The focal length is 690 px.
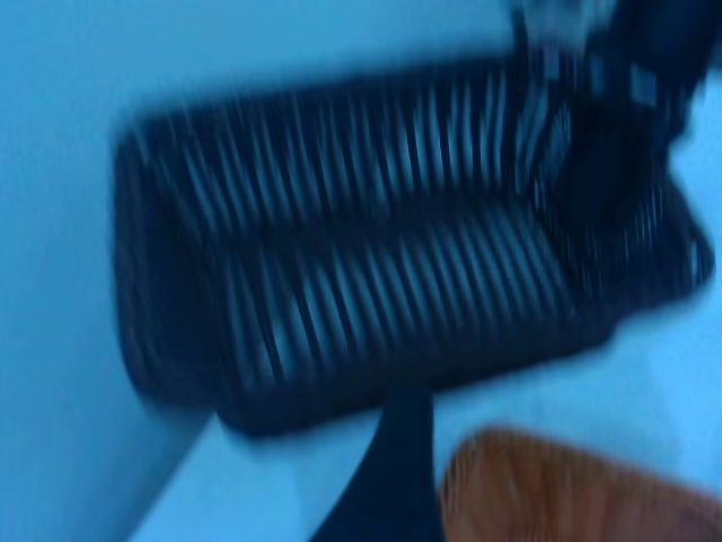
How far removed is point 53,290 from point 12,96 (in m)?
0.161

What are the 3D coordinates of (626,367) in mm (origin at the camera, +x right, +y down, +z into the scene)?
(211, 72, 568)

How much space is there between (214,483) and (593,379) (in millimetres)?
333

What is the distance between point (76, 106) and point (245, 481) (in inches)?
13.75

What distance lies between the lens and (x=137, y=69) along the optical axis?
62.1 centimetres

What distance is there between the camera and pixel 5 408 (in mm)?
584

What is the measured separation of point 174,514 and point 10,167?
0.318m

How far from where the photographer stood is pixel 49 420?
610 mm

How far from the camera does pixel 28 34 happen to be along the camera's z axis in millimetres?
553

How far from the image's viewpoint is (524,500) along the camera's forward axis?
488 mm

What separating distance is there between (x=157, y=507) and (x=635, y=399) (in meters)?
0.413

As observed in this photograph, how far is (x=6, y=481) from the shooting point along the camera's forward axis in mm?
589

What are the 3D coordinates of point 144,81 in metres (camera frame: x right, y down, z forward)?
(-0.200, -0.177, 0.624)

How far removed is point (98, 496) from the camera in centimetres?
63.2

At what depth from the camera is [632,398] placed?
0.553 metres

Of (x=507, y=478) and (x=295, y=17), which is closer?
(x=507, y=478)

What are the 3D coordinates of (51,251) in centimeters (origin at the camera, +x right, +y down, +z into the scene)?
(-26.7, -2.4, 58.7)

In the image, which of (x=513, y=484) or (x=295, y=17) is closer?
(x=513, y=484)

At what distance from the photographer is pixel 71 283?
1.977 ft

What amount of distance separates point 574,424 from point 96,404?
0.422 meters
